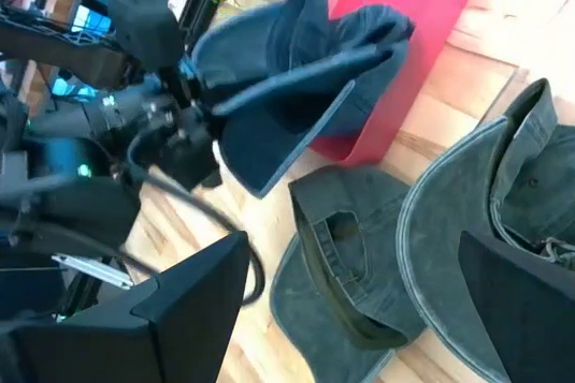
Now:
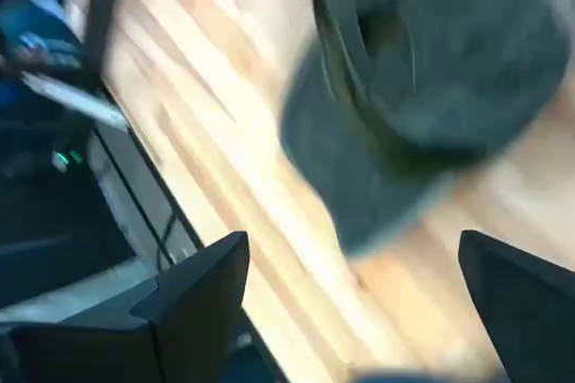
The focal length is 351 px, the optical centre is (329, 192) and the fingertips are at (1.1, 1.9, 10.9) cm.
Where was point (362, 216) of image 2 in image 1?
[337, 373]
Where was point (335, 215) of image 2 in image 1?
[314, 372]
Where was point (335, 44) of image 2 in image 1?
[311, 236]
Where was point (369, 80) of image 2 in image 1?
[335, 264]
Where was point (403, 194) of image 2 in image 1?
[364, 360]
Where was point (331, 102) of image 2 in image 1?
[308, 276]
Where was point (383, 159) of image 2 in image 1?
[350, 329]
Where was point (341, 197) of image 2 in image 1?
[319, 356]
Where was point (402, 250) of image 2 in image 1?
out of view
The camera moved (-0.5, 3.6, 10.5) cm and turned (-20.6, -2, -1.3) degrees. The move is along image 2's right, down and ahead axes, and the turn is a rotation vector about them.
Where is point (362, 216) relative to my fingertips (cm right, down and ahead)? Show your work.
Same point in image 1: (337, 373)
Lens distortion: small, but the parallax is too slight for a reliable depth
Depth ~ 30.8 cm
Right of the camera = (x - centre x) * depth / focal length = (362 - 329) * 30.8 / 351 = 2.9 cm
Down from the camera = (y - centre y) * depth / focal length = (216 - 192) * 30.8 / 351 = 2.1 cm
From the fingertips = (right, down, depth) - fingertips = (2.9, 2.1, 30.8) - (1.1, 1.9, 10.9) = (1.8, 0.2, 19.9) cm
Is that point where the fingertips would close? no
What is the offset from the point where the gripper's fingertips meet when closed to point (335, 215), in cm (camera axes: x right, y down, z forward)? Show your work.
Same point in image 1: (314, 372)
Lens distortion: small, but the parallax is too slight for a reliable depth
Depth ~ 33.1 cm
Right of the camera = (x - centre x) * depth / focal length = (335 - 329) * 33.1 / 351 = 0.6 cm
Down from the camera = (y - centre y) * depth / focal length = (215 - 192) * 33.1 / 351 = 2.2 cm
From the fingertips = (right, down, depth) - fingertips = (0.6, 2.2, 33.1) - (1.1, 1.9, 10.9) = (-0.5, 0.3, 22.2) cm
Is that point where the fingertips would close? no
